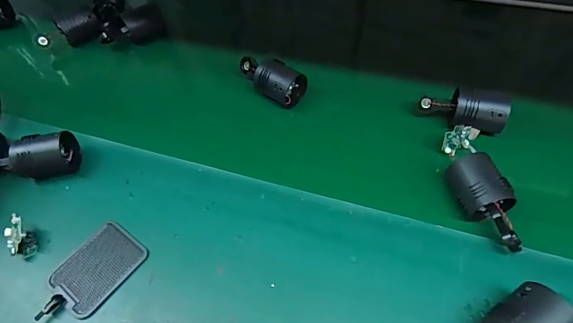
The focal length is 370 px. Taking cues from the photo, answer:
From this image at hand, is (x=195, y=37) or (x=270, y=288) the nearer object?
(x=270, y=288)

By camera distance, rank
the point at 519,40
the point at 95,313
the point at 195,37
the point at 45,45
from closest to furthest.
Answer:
the point at 95,313
the point at 45,45
the point at 519,40
the point at 195,37

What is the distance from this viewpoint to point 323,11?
2.833ft

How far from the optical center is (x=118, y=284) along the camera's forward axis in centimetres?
41.9

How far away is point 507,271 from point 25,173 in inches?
24.44

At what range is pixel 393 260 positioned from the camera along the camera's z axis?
41.3 cm

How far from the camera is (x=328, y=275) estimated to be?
41.2 centimetres

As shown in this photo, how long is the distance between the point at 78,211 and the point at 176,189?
129 mm

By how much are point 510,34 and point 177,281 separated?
88.3 centimetres

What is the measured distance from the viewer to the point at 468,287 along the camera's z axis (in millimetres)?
394

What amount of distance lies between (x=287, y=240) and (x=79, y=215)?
276 mm

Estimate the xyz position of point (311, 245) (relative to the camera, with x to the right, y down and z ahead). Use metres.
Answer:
(0.030, 0.099, 0.432)

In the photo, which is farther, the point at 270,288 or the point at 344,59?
the point at 344,59

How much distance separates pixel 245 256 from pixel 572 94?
80.9cm

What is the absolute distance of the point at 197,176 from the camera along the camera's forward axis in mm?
502

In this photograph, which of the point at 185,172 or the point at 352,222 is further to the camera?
the point at 185,172

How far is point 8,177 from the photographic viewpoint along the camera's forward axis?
0.51 m

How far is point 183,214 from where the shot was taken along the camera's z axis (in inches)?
18.60

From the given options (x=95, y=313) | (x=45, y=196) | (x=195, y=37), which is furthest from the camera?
(x=195, y=37)

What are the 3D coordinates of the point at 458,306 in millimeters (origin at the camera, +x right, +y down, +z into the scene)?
(179, 151, 381)

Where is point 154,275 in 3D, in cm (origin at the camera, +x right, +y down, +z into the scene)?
(-15.4, 13.2, 42.5)

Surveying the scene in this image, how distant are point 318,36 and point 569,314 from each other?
2.452 feet

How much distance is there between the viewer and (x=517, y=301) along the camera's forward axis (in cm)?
34.5
